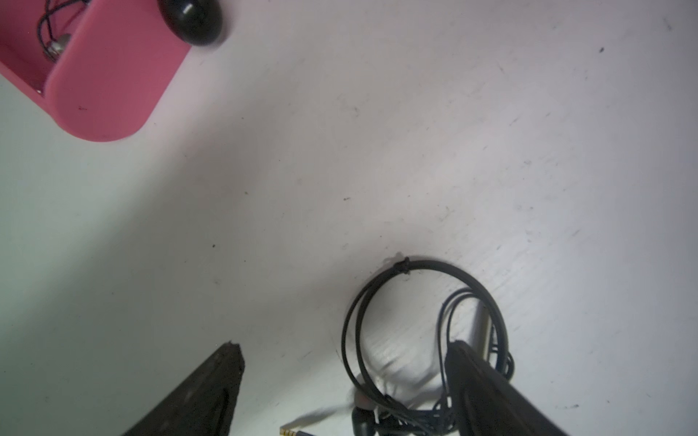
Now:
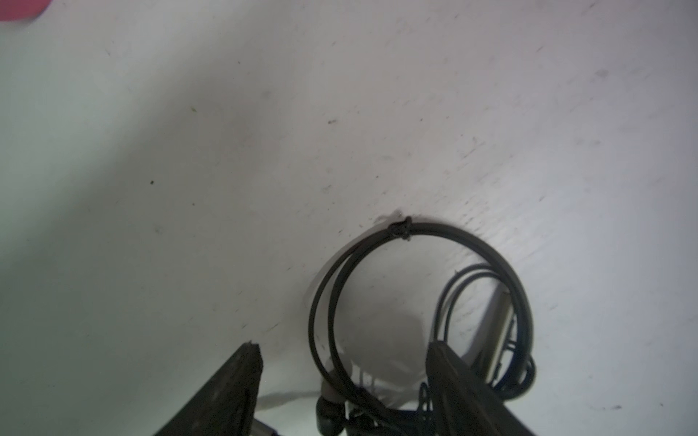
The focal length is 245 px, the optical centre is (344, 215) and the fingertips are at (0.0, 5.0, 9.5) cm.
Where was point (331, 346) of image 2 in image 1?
[360, 364]
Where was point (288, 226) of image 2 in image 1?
[318, 274]
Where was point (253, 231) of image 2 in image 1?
[291, 280]
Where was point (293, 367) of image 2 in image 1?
[325, 386]
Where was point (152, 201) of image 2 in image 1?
[212, 260]
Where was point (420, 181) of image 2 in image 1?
[412, 238]
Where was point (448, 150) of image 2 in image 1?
[430, 216]
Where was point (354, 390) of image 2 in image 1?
[381, 396]
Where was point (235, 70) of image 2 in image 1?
[276, 165]
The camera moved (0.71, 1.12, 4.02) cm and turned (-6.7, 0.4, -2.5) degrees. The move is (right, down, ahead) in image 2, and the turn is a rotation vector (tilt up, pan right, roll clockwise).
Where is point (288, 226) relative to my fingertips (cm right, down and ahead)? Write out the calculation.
Match in image 1: (318, 274)
Lens distortion: small
Corrected for the turn = (318, 274) rotated by (6.7, -0.4, 2.5) degrees = (315, 243)
Disparity in x = 315 − 288 = 27 px
Pixels from centre = 315 − 344 = -29 px
Depth = (focal length × move right − pixels from centre × move ahead) ÷ disparity = (245 × 0.71 − (-29) × 4.02) ÷ 27 = (173.95 − (-116.58)) ÷ 27 = 290.53 ÷ 27 = 10.8 cm
Right of the camera = (x − centre x) × depth ÷ focal length = (288 − 344) × 10.8 ÷ 245 = -2.5 cm
Down from the camera = (y − centre y) × depth ÷ focal length = (226 − 215) × 10.8 ÷ 245 = 0.5 cm
From the fingertips = (right, down, depth) − fingertips = (-2.5, 0.5, 10.8) − (0.0, 5.0, 9.5) = (-2.5, -4.5, 1.3) cm
If I closed now, would that point be between the fingertips? no
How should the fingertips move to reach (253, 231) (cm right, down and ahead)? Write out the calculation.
Match in image 1: (291, 280)
Lens distortion: small
Corrected for the turn = (291, 280) rotated by (6.7, -0.4, 2.5) degrees = (288, 248)
Disparity in x = 288 − 253 = 35 px
Pixels from centre = 288 − 344 = -56 px
Depth = (focal length × move right − pixels from centre × move ahead) ÷ disparity = (245 × 0.71 − (-56) × 4.02) ÷ 35 = (173.95 − (-225.12)) ÷ 35 = 399.07 ÷ 35 = 11.4 cm
Right of the camera = (x − centre x) × depth ÷ focal length = (253 − 344) × 11.4 ÷ 245 = -4.2 cm
Down from the camera = (y − centre y) × depth ÷ focal length = (231 − 215) × 11.4 ÷ 245 = 0.7 cm
From the fingertips = (right, down, depth) − fingertips = (-4.2, 0.7, 11.4) − (0.0, 5.0, 9.5) = (-4.2, -4.3, 1.9) cm
If I closed now, would that point be between the fingertips? no
